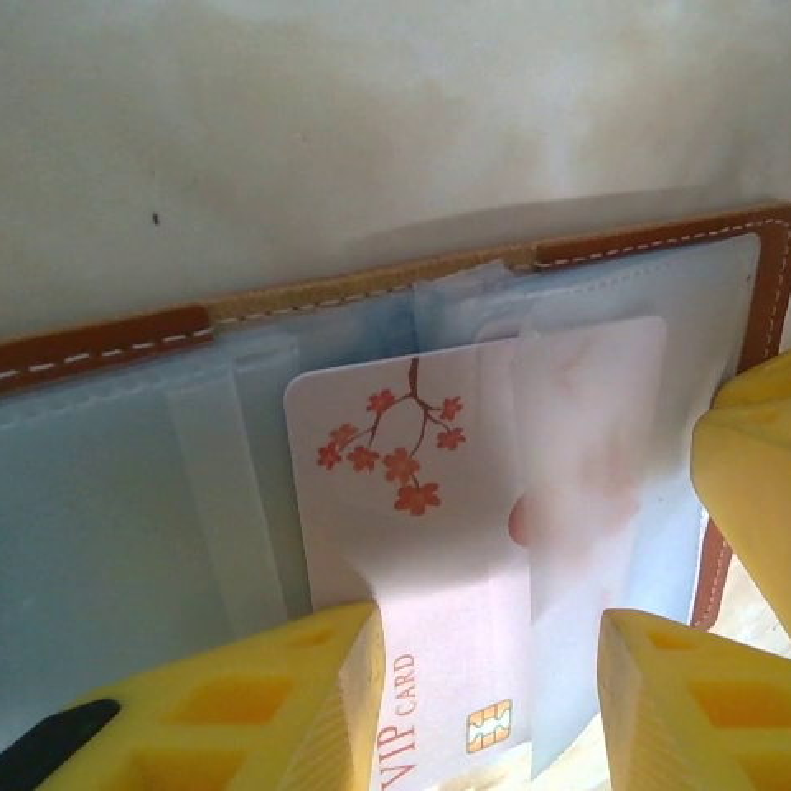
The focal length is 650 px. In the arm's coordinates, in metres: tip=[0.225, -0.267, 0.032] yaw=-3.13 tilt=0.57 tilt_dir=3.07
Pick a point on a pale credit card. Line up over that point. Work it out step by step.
Pale credit card: pixel (416, 544)
Going straight down, the gripper lands at: (446, 581)
Error right in the picture ≈ -0.005 m
Error up in the picture ≈ 0.009 m
Picture right, in the arm's axes = (cos(yaw), sin(yaw)) = (cos(-3.13), sin(-3.13)) = (-1.000, -0.012)
Picture up, in the arm's axes = (-sin(yaw), cos(yaw)) = (0.012, -1.000)
Move = error right · picture right + error up · picture up = -0.005 · (-1.000, -0.012) + 0.009 · (0.012, -1.000) = (0.005, -0.009) m
Goal = tip + move = (0.225, -0.267) + (0.005, -0.009) = (0.230, -0.276) m
Distance to move = √(0.005² + (-0.009)²) = 0.010 m
Lined up to begin with (within 0.02 m)? 0.010 < 0.02, so yes
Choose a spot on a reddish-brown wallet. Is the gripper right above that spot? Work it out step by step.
Reddish-brown wallet: pixel (663, 251)
Going straight down, the gripper lands at: (446, 581)
Error right in the picture ≈ 0.041 m
Error up in the picture ≈ 0.047 m
Picture right, in the arm's axes = (cos(yaw), sin(yaw)) = (cos(-3.13), sin(-3.13)) = (-1.000, -0.012)
Picture up, in the arm's axes = (-sin(yaw), cos(yaw)) = (0.012, -1.000)
Move = error right · picture right + error up · picture up = 0.041 · (-1.000, -0.012) + 0.047 · (0.012, -1.000) = (-0.040, -0.047) m
Goal = tip + move = (0.225, -0.267) + (-0.040, -0.047) = (0.185, -0.314) m
Distance to move = √((-0.040)² + (-0.047)²) = 0.062 m
Lined up (within 0.02 m)? 0.062 ≥ 0.02, so no
